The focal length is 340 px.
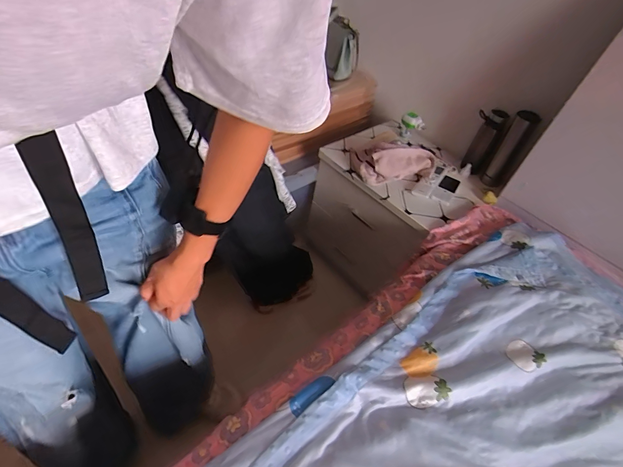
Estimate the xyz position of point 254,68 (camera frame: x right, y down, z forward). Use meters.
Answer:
(-0.042, -0.122, 0.253)

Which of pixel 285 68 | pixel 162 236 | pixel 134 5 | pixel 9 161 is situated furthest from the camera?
pixel 162 236

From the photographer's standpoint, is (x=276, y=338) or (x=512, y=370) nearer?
(x=512, y=370)

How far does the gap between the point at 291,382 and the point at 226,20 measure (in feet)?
1.712

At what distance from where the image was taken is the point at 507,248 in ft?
2.565

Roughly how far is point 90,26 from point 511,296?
745 millimetres

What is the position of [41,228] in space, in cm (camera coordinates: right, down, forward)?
(-30.8, -0.5, 39.0)

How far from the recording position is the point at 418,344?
24.20 inches

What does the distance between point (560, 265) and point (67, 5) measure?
0.875m

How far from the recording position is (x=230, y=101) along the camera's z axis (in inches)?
12.17

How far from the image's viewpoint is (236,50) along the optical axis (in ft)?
0.783

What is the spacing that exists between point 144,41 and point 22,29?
5.6cm

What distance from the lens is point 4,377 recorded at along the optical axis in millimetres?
435

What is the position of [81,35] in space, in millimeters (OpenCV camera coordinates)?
(-118, -102, 176)

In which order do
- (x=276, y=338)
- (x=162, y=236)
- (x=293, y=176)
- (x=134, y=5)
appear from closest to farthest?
(x=134, y=5) → (x=162, y=236) → (x=293, y=176) → (x=276, y=338)

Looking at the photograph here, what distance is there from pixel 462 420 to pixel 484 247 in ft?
1.305

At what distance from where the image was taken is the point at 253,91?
27.4 centimetres

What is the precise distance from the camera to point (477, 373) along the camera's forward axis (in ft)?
1.882

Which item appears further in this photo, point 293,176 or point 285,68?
point 293,176

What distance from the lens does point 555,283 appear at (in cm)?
70.7

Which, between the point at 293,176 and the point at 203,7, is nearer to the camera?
the point at 203,7

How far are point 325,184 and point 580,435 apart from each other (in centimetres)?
84.2

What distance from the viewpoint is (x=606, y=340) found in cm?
63.0
